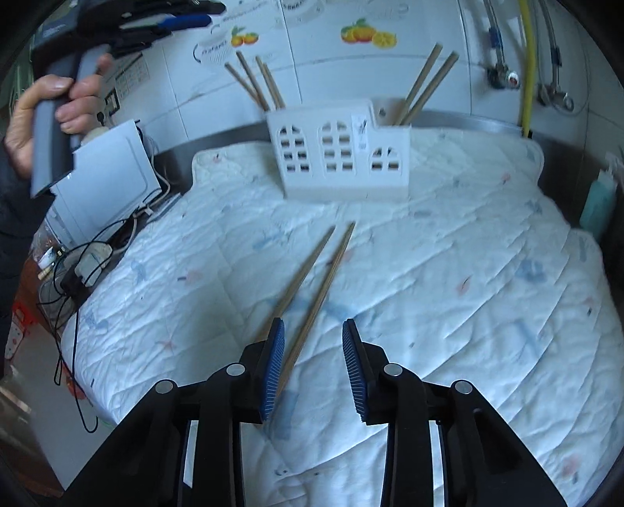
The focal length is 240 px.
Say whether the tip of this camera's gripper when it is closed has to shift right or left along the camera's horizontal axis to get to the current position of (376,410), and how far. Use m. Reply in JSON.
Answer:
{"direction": "right", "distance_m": 0.020}

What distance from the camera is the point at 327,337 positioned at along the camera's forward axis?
0.18m

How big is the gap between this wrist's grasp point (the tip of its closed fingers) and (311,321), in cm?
6.5

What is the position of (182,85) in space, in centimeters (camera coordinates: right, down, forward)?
(-31.5, -44.1, 40.1)

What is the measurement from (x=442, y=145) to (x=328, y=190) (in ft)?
0.76

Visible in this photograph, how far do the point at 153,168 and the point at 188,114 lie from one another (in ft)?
0.61

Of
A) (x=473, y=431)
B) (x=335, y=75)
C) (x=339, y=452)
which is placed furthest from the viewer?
(x=335, y=75)

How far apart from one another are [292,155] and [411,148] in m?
0.22

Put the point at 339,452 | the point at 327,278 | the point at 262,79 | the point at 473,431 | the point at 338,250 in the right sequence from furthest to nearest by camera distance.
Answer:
1. the point at 262,79
2. the point at 338,250
3. the point at 327,278
4. the point at 339,452
5. the point at 473,431

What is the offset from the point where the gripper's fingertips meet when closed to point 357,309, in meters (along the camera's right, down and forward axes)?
(0.038, 0.000, 0.067)

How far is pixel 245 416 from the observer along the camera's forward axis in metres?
0.07

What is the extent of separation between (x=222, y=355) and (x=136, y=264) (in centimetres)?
25.8

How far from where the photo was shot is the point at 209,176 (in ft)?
1.70

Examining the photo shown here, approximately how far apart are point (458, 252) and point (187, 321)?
29.0cm

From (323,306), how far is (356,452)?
12.3 centimetres

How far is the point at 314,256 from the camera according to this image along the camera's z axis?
0.827 ft

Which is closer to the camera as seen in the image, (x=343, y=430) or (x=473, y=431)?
(x=473, y=431)

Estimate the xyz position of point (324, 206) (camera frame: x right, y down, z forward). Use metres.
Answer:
(0.019, -0.082, 0.329)

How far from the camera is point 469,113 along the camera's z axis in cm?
30.6

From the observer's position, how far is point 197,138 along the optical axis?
506 mm

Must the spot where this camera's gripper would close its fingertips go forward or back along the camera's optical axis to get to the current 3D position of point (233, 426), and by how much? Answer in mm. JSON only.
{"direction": "back", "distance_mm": 75}

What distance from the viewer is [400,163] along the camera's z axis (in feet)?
0.91

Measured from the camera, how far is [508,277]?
180mm

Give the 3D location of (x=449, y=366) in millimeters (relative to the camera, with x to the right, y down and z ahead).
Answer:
(99, 72, 140)

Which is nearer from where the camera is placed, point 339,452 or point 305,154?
point 339,452

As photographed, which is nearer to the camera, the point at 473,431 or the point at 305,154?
the point at 473,431

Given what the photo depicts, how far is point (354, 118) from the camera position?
0.25 meters
